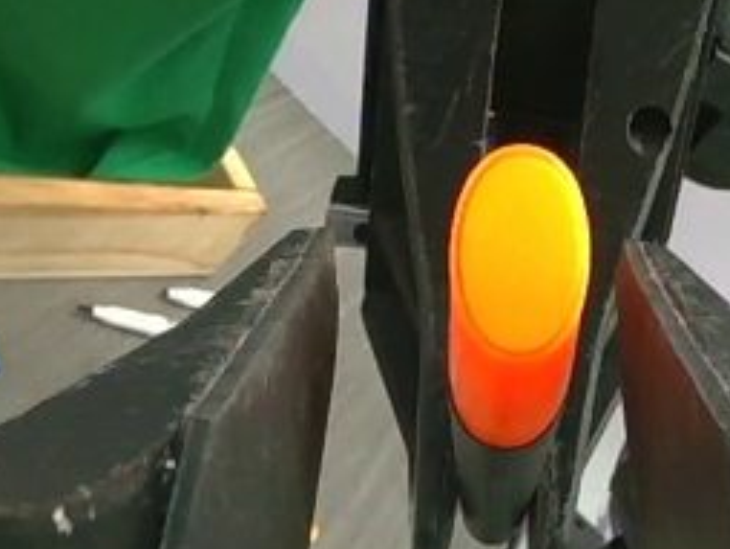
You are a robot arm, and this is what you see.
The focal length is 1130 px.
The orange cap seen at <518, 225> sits 0.12 m from the camera.
